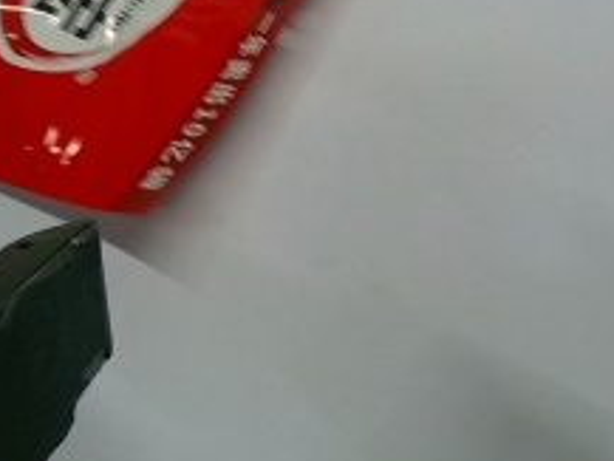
(1) How far off is pixel (63, 456) from pixel (408, 165), in cm? Roughly is fine.
Solution: 11 centimeters
(2) Guess how far pixel (505, 445) is from the lens. Answer in cm. Roughly is fine.
Solution: 13 centimeters
(3) Nearer to camera: pixel (408, 165), or pixel (63, 456)?
Solution: pixel (63, 456)
(4) Check: pixel (598, 445) nearer than 20 centimeters to camera? Yes or no?
Solution: yes
(5) I'd like the distance from the camera to pixel (462, 323). Answer in cm. Roughly is fine.
Solution: 14 centimeters
(6) If I'm looking through this camera, how far away is pixel (38, 298), in cm? Roughly is fine.
Solution: 7 centimeters
